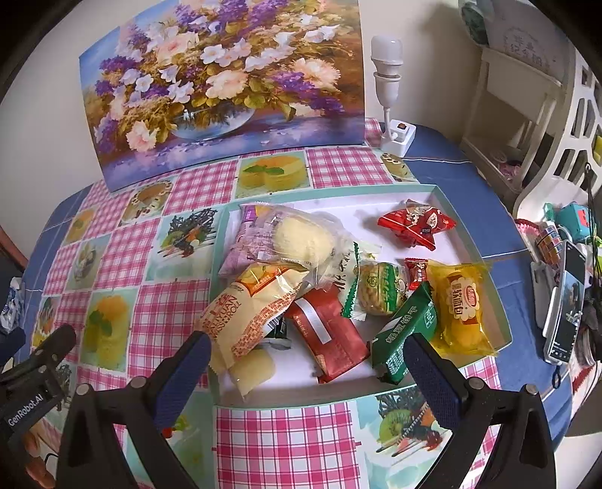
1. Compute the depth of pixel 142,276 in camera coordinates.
Its depth is about 0.261 meters.
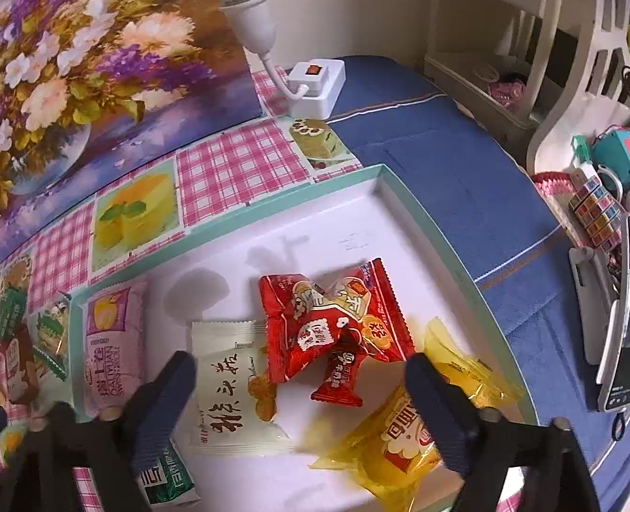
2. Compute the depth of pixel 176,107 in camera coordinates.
Its depth is about 0.270 meters.
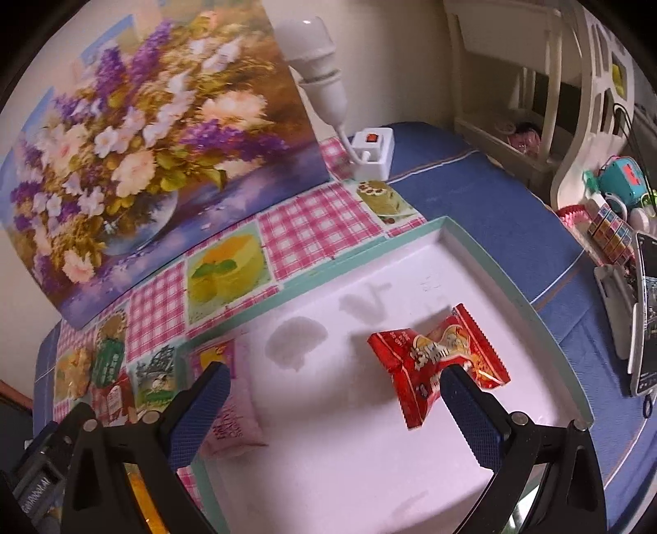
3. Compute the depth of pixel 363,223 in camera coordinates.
Its depth is about 0.271 meters.
